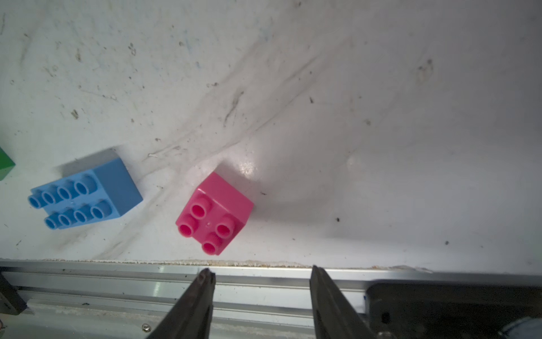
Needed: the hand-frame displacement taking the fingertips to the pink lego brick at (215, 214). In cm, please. 3 centimeters left / 2 centimeters up / 2 centimeters forward
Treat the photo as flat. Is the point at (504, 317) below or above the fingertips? below
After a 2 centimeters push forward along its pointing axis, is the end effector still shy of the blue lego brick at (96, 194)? yes
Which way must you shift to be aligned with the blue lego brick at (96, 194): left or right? left
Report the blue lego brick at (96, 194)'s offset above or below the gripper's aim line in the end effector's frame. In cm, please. 2 centimeters up
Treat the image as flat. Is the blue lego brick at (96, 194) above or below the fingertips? above
